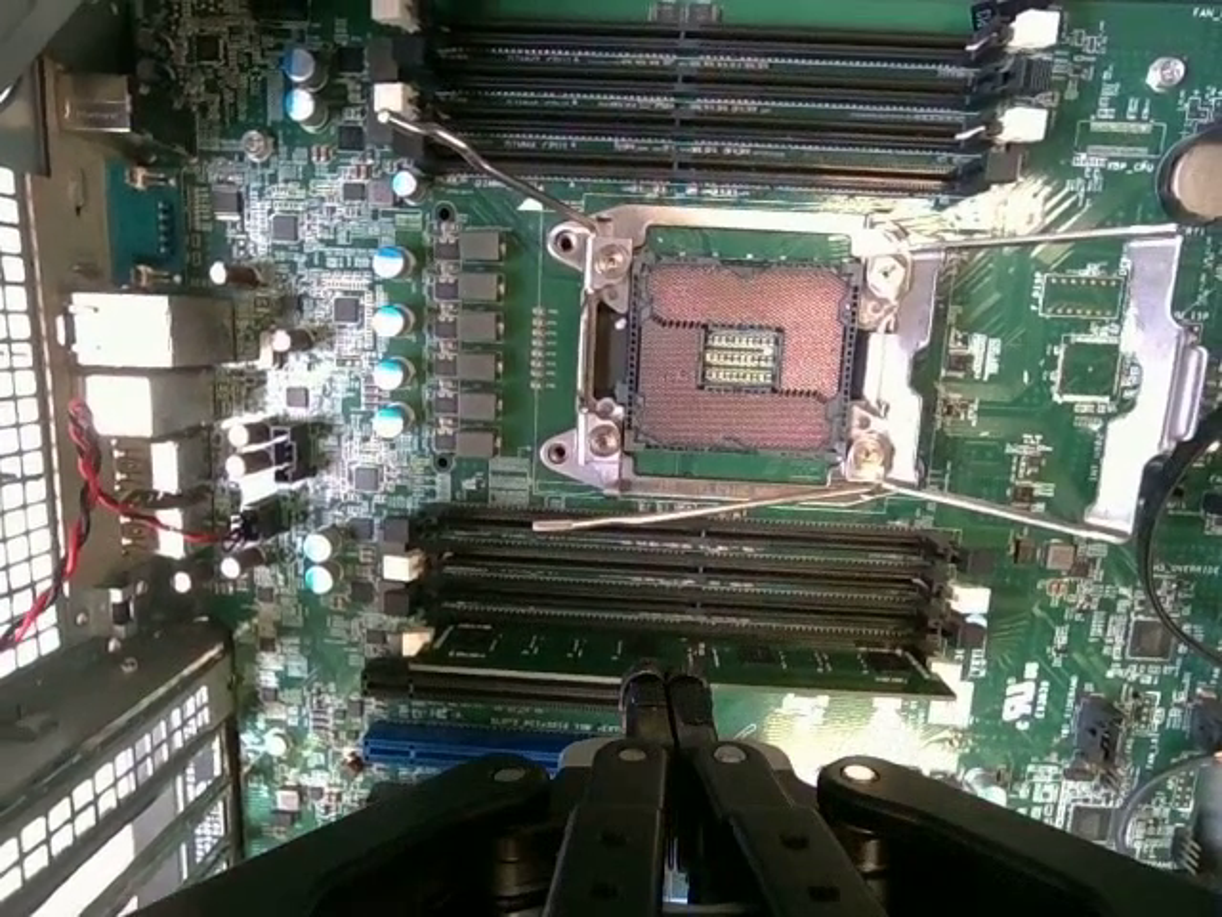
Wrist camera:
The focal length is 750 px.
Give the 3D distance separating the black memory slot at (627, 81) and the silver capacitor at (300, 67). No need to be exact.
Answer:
8 cm
